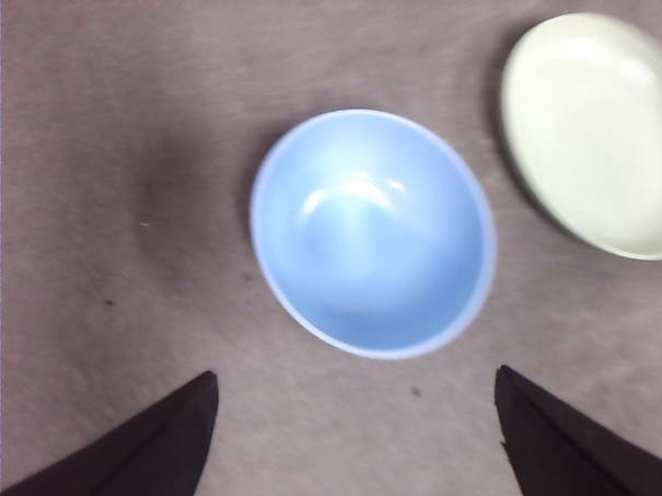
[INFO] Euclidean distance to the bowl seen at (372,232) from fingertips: 7.7 inches.
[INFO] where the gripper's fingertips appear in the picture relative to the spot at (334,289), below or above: Below.
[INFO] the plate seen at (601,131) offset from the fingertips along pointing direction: 12.2 inches.
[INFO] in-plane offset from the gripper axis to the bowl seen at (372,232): 0.3 inches right, then 0.8 inches down.
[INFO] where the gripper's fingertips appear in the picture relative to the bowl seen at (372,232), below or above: Below.
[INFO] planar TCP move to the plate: 7.7 inches right, then 1.2 inches up.
